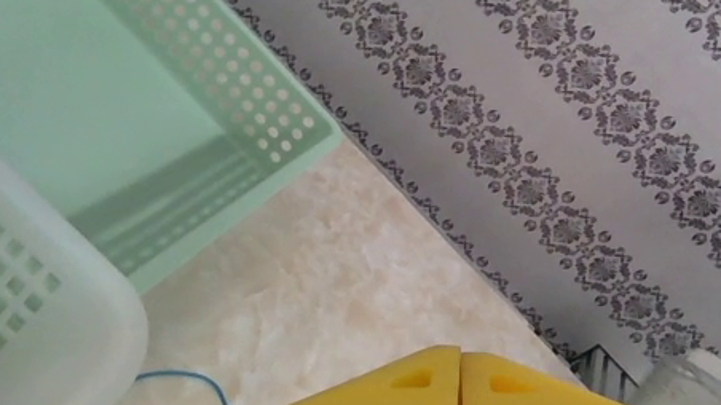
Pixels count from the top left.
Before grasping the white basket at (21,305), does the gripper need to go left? yes
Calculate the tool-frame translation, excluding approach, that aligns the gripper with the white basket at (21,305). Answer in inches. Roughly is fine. To line the gripper up with the white basket at (21,305) in its own frame, it should move 7 in left and 4 in down.
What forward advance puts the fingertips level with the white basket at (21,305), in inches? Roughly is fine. For the fingertips to be even with the white basket at (21,305), the arm must advance 5 in.
